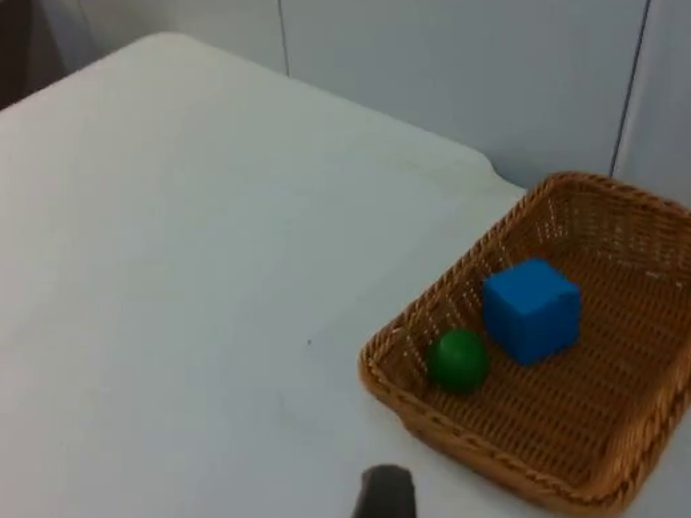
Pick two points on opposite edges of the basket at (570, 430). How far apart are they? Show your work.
Real size ≈ 18.9 cm
Edges: (462, 257), (689, 404)
Size in the image = √((689 - 462)² + (404 - 257)²) = 270 px
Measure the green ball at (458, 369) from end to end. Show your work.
Real size ≈ 4.5 cm
Edges: (458, 329), (458, 393)
Size in the image = 393 - 329 = 64 px
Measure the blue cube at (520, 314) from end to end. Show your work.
Real size ≈ 7.5 cm
Edges: (487, 331), (577, 287)
Size in the image = √((577 - 487)² + (331 - 287)²) = 100 px
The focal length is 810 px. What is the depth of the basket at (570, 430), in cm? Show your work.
Distance from the camera = focal length · real size / size in the image = 810 · 18.9 / 270 = 56.7 cm
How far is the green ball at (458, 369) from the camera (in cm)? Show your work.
Distance from the camera = focal length · real size / size in the image = 810 · 4.5 / 64 = 57.0 cm
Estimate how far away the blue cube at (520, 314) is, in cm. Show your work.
Distance from the camera = focal length · real size / size in the image = 810 · 7.5 / 100 = 60.8 cm
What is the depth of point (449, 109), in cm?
82.1
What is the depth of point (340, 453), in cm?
56.8
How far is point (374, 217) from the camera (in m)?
0.76
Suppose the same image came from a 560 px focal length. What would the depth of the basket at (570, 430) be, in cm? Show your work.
Distance from the camera = focal length · real size / size in the image = 560 · 18.9 / 270 = 39.2 cm
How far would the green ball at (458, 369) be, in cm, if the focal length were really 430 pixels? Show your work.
Distance from the camera = focal length · real size / size in the image = 430 · 4.5 / 64 = 30.2 cm
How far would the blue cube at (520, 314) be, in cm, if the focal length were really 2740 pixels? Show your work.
Distance from the camera = focal length · real size / size in the image = 2740 · 7.5 / 100 = 205.5 cm
